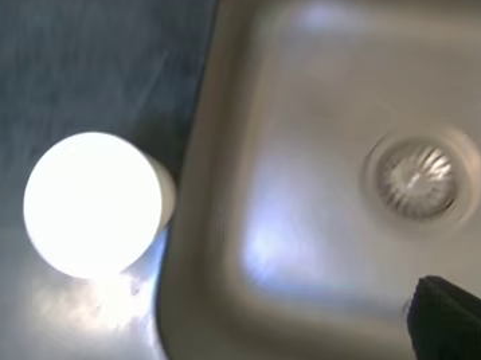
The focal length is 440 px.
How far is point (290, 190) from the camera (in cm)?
29.8
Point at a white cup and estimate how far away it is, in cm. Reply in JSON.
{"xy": [94, 206], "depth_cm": 22.0}
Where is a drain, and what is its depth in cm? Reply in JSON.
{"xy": [421, 172], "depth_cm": 28.5}
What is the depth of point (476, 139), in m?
0.282
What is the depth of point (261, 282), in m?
0.298
